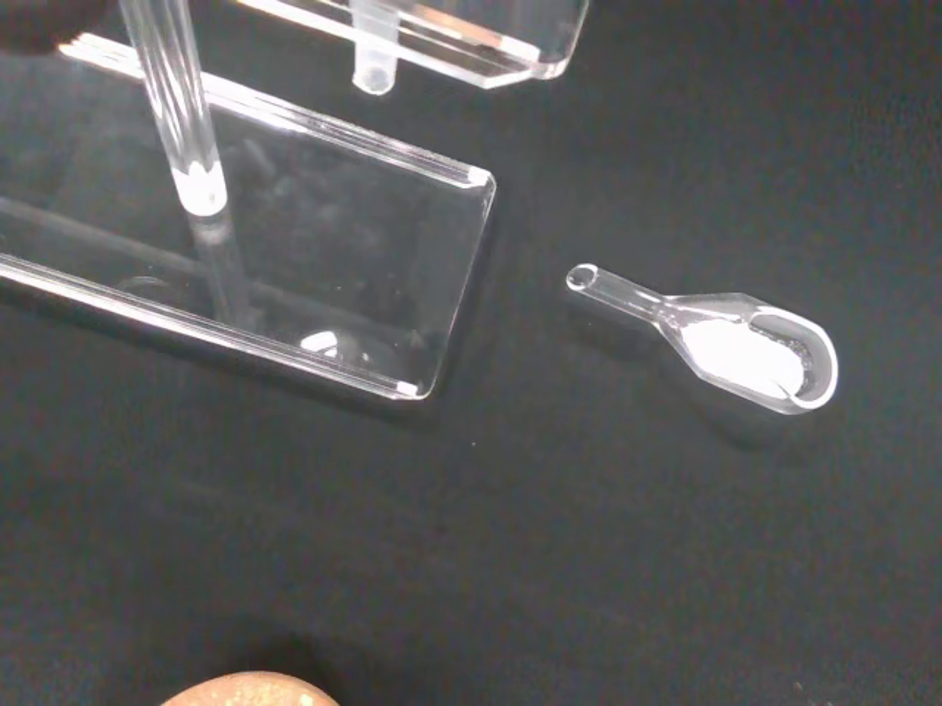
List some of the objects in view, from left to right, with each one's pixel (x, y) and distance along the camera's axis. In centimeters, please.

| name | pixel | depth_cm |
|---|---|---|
| clear plastic tray | [339, 250] | 33.4 |
| clear scoop | [783, 362] | 34.3 |

